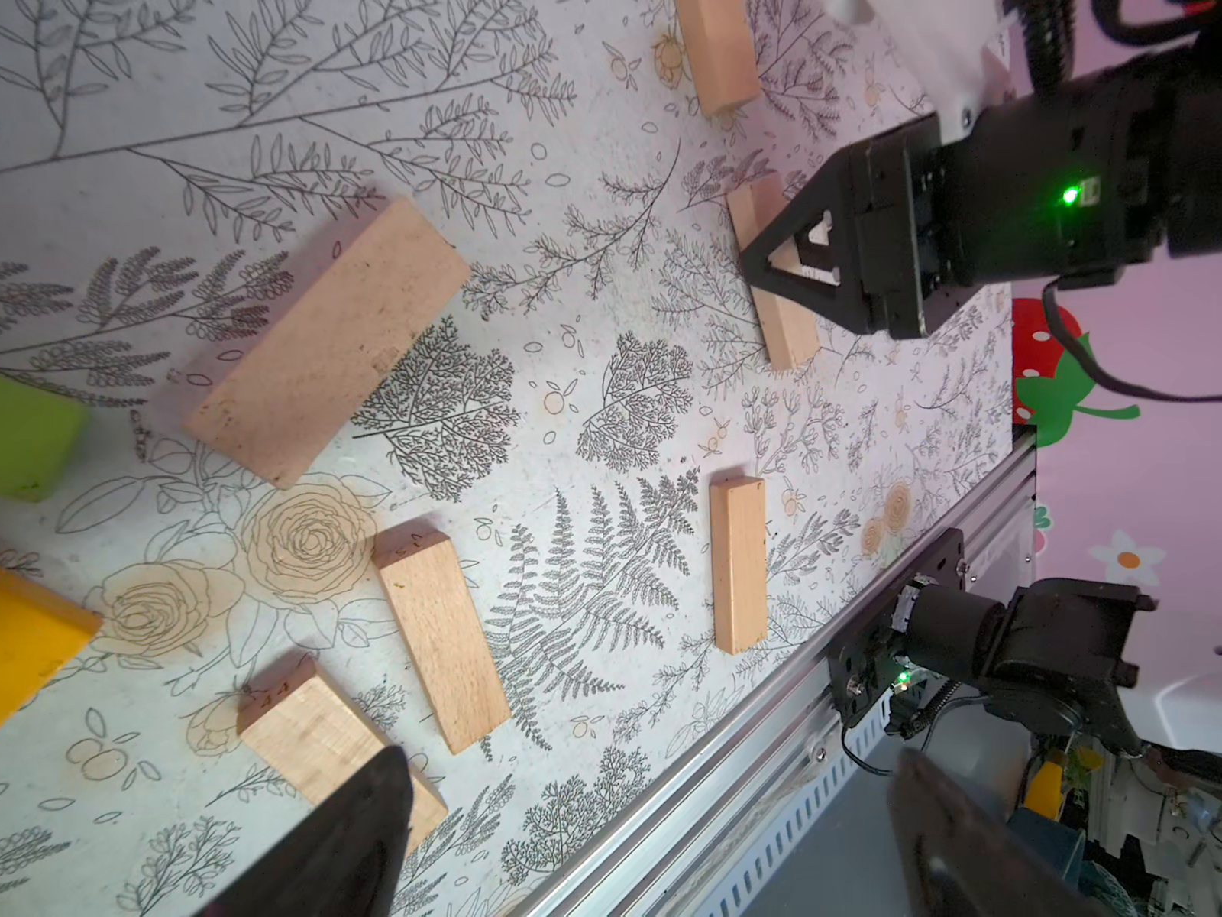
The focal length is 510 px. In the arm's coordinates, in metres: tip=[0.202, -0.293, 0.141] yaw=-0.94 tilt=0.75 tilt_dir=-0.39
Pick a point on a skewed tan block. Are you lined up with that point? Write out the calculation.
Skewed tan block: at (279, 409)
Going straight down, the gripper lands at: (456, 599)
Offset right in the image ≈ -0.048 m
Offset up in the image ≈ 0.063 m
Image right, in the arm's axes = (cos(yaw), sin(yaw)) = (cos(-0.94), sin(-0.94)) = (0.590, -0.808)
Image up, in the arm's axes = (-sin(yaw), cos(yaw)) = (0.808, 0.590)
Move = offset right × image right + offset up × image up = -0.048 × (0.590, -0.808) + 0.063 × (0.808, 0.590) = (0.023, 0.076) m
Target = tip + move = (0.202, -0.293) + (0.023, 0.076) = (0.225, -0.217) m
Length of the move = √(0.023² + 0.076²) = 0.079 m
Lined up (within 0.02 m)? 0.079 ≥ 0.02, so no
